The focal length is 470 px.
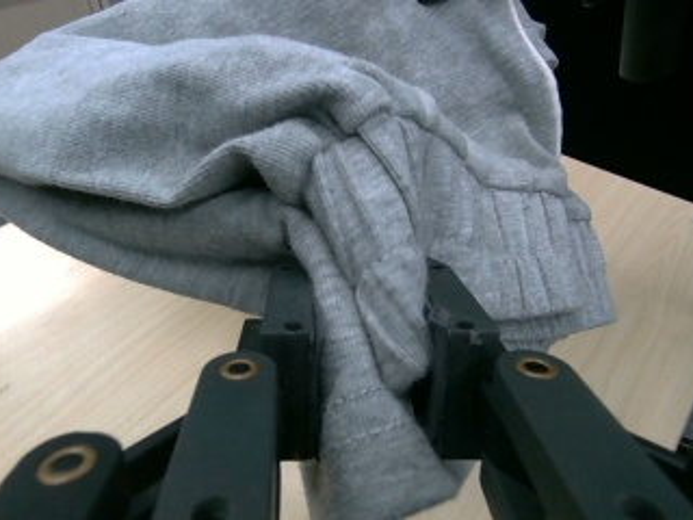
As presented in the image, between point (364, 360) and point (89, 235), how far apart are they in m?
0.092

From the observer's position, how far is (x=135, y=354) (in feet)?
1.219

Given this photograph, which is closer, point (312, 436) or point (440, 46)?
point (312, 436)

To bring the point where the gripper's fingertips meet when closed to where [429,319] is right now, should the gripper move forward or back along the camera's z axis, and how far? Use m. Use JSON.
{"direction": "back", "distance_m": 0.028}

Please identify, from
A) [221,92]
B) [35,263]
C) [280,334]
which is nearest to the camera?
[280,334]

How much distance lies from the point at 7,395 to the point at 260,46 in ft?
1.210

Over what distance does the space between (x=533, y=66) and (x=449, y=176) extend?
0.222 ft

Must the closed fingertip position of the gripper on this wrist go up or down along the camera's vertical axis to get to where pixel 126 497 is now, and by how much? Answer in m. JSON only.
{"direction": "down", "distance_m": 0.023}

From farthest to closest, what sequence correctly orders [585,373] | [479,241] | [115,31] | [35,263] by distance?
[35,263]
[585,373]
[115,31]
[479,241]

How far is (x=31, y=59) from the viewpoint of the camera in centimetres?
15.0

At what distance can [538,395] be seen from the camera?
2.58 inches

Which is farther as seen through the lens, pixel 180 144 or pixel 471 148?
pixel 471 148

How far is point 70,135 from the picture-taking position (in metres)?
0.108

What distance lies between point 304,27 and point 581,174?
1.635ft

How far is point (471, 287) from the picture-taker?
0.120m

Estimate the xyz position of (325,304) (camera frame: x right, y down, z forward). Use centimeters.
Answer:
(-0.4, 0.8, 8.9)

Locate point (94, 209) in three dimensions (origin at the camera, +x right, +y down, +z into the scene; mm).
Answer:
(-68, -14, 122)

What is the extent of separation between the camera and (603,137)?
32.88 inches

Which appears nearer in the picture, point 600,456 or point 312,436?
point 600,456

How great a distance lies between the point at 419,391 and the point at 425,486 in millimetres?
16

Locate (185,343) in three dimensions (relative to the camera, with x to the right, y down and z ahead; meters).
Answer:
(-0.134, 0.069, 0.381)

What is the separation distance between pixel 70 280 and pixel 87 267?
0.79 inches

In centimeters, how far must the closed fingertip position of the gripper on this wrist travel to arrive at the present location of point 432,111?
4.6

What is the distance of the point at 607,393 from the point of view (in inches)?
14.53

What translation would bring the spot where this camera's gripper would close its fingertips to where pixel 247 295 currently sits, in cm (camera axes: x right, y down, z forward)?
(-3.0, 0.3, 0.9)

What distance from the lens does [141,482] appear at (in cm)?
6.2

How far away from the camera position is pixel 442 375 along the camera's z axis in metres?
0.080
